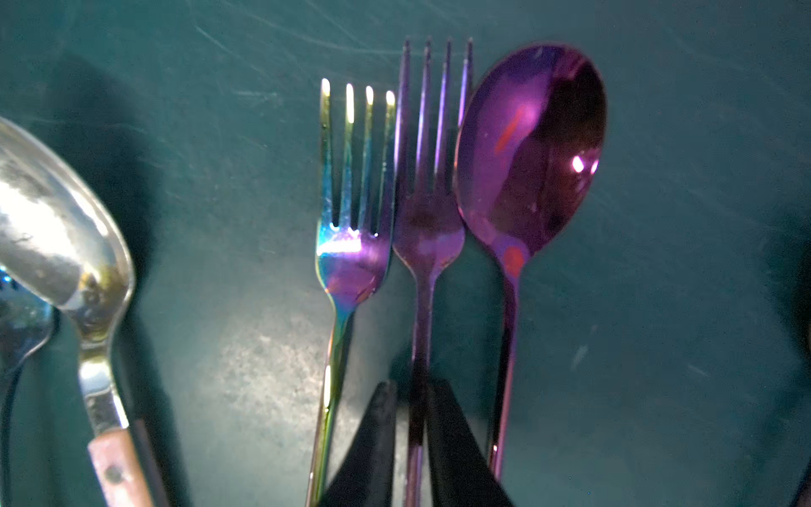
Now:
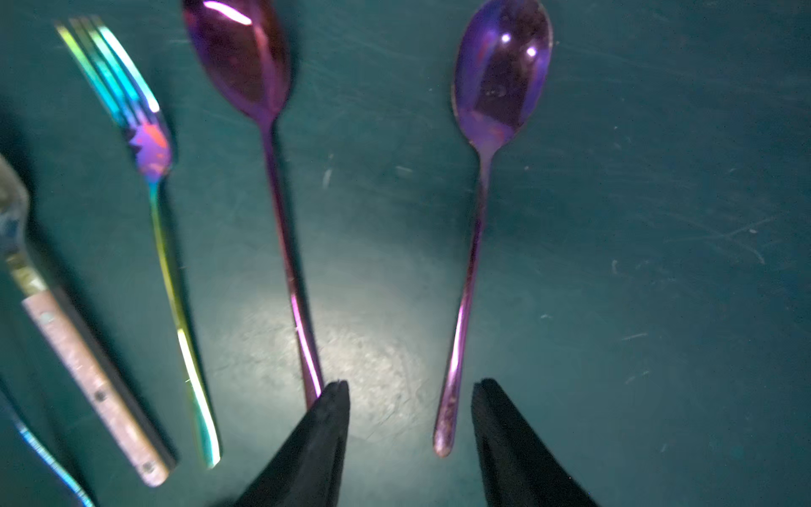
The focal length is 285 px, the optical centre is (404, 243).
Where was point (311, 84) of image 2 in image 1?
[595, 225]
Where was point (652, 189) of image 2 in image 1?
out of view
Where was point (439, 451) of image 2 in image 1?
out of view
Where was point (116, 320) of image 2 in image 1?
[206, 479]
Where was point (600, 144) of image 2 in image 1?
out of view
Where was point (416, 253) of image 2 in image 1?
[683, 491]
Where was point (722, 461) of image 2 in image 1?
out of view
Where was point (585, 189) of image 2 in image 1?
out of view
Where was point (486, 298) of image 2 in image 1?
out of view
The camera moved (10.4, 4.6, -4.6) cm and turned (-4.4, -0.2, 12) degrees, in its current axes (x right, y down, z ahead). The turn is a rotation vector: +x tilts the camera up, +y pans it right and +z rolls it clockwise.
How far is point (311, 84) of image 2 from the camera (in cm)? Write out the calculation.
Match in image 1: (595, 225)
Lens distortion: small, but non-square pixels can throw off triangulation
Estimated depth ≈ 13.7 cm
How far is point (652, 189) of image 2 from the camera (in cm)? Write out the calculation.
Match in image 1: out of view, so can't triangulate
Estimated depth ≈ 14.2 cm
